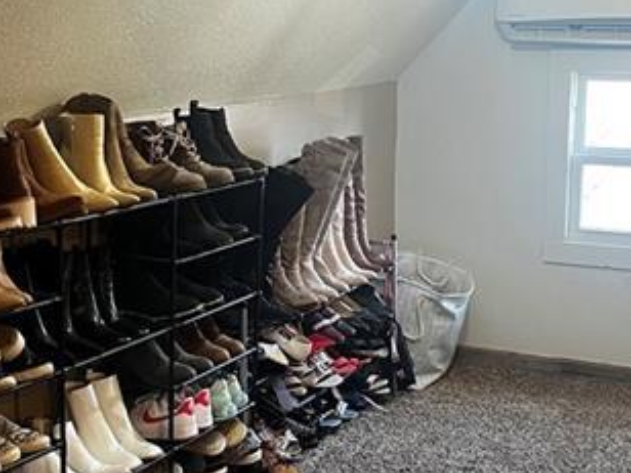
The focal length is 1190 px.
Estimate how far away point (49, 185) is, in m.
2.713
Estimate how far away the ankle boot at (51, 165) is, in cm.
277.3
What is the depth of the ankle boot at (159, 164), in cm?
313.7
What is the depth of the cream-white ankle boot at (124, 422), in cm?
309.6
